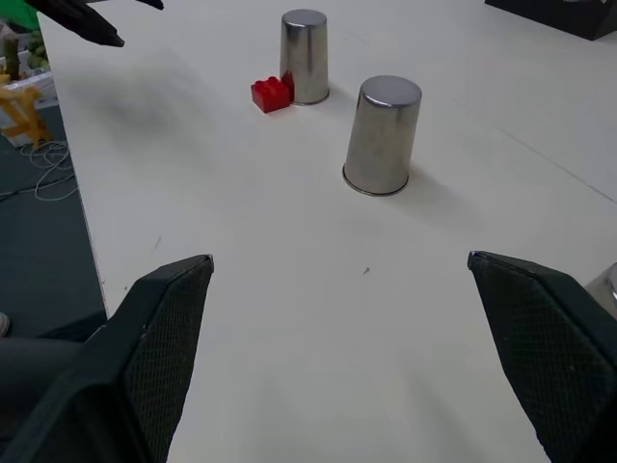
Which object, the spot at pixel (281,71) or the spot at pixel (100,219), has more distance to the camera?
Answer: The spot at pixel (281,71)
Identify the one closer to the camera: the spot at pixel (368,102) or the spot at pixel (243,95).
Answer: The spot at pixel (368,102)
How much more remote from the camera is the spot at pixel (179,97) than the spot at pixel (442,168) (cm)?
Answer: 7.4 cm
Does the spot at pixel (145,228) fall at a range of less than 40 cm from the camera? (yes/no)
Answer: Yes
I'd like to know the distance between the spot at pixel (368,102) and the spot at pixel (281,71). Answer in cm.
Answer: 17.1 cm
